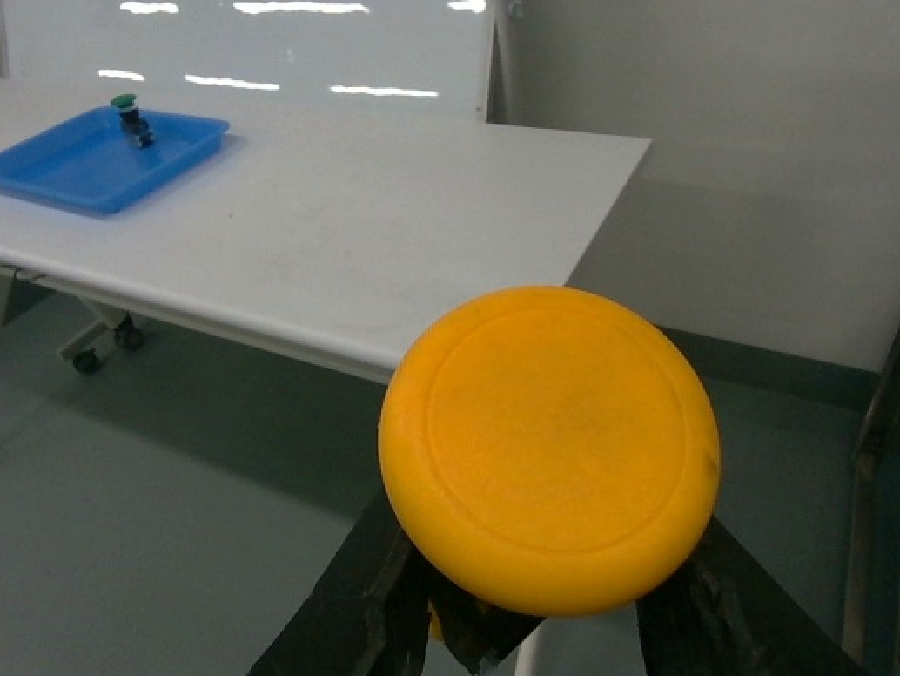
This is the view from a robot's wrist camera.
* **width across the yellow button:** 3.6 centimetres
* **range to the shallow blue tray:** 105.5 centimetres
* **estimated 3D distance, the shallow blue tray at <87, 168> to the yellow button at <550, 438>:** 116.5 centimetres
